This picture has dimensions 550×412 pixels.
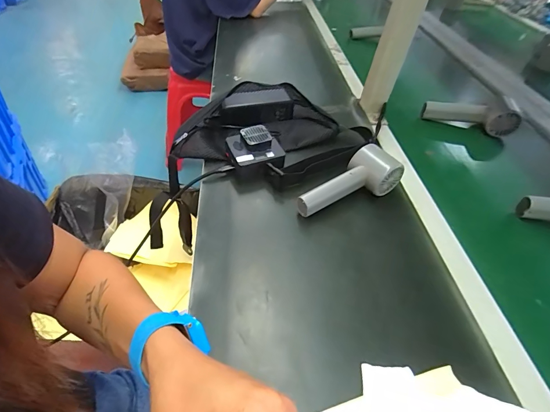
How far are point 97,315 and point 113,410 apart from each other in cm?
17.0

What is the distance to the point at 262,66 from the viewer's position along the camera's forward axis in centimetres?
83.1

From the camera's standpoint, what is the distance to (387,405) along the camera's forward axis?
30.0cm

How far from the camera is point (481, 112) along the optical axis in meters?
0.649

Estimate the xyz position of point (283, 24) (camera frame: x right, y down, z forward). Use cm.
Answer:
(2.2, -54.9, 99.3)

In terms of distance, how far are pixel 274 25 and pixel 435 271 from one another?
2.929ft

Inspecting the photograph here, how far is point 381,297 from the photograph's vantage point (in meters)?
0.377

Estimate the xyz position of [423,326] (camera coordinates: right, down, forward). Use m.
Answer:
(0.152, 0.126, 0.357)

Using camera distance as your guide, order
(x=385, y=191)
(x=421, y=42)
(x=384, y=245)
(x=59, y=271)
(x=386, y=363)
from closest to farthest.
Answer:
(x=59, y=271)
(x=386, y=363)
(x=384, y=245)
(x=385, y=191)
(x=421, y=42)

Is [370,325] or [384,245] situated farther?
[384,245]

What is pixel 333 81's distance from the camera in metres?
0.739

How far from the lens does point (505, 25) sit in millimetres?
1267

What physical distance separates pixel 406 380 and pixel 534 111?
0.715 metres

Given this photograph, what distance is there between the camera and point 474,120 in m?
0.663

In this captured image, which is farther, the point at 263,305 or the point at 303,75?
the point at 303,75

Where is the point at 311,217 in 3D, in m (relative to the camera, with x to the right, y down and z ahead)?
(0.048, 0.015, 0.456)

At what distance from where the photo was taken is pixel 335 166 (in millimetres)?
509

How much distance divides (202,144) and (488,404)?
0.462m

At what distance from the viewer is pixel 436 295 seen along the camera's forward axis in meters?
0.382

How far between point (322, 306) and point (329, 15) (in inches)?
47.78

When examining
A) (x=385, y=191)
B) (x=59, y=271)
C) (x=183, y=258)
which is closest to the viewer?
(x=59, y=271)

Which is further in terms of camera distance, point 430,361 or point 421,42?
point 421,42

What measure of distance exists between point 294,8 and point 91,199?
0.946m
